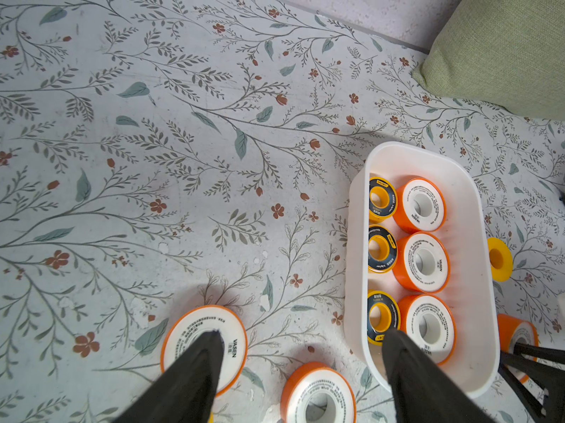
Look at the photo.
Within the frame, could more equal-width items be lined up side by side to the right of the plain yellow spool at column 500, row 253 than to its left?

no

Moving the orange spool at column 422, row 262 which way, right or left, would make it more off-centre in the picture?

right

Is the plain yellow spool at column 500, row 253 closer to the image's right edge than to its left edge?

yes

